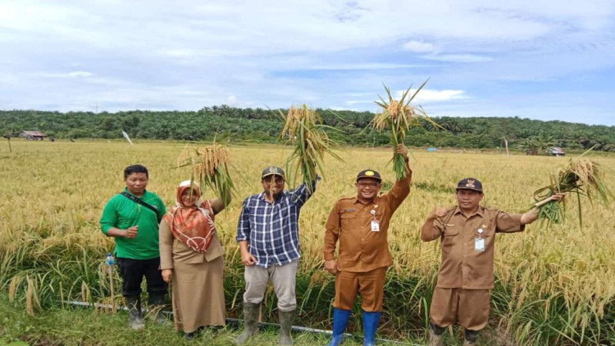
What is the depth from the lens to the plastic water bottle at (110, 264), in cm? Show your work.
Edge pixels: (109, 252), (109, 273)
Actual size across the line of sight ≈ 23.4 cm
Size in pixels = 273 − 252 = 21 px
Focal length ≈ 420 px
Distance from the camera = focal length × actual size / size in pixels = 420 × 23.4 / 21 = 468.0 cm
